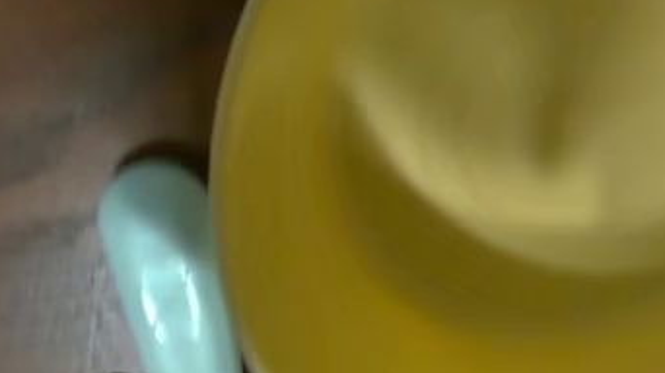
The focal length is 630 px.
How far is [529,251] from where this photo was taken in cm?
12.5

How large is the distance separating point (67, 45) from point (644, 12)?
104mm

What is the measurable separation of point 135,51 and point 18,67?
0.068ft

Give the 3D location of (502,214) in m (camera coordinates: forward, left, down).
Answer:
(0.123, -0.034, 0.006)

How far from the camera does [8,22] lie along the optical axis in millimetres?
111

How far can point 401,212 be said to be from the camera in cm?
12.1

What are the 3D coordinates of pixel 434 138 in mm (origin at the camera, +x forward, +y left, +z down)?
(118, -19, -9)

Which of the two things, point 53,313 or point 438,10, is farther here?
point 53,313

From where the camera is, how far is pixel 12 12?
0.111 meters

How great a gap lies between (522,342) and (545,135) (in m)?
0.042

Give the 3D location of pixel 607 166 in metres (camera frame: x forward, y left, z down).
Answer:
(0.122, -0.054, -0.004)

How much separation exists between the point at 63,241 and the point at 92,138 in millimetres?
23

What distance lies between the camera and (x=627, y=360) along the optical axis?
0.411 feet

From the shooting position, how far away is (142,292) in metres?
0.126

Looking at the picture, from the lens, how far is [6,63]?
11.4cm

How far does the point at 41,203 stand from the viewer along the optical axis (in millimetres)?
123

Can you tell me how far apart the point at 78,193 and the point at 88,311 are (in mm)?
26

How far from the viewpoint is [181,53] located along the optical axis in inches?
4.49
